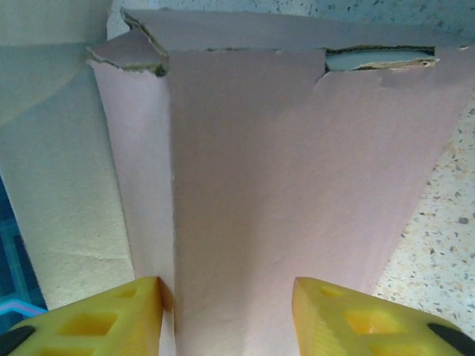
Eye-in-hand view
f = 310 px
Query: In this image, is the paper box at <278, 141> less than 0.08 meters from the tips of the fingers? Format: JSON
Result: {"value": true}
